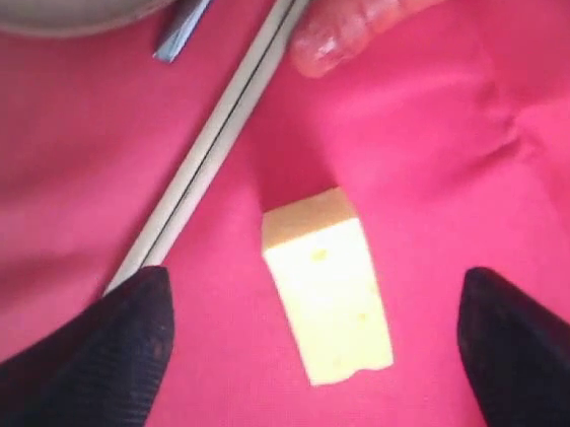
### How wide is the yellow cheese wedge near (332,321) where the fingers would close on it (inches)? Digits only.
1.2

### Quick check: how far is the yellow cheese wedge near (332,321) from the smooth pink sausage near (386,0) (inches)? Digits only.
4.8

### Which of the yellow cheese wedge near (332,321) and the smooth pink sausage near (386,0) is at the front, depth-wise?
yellow cheese wedge

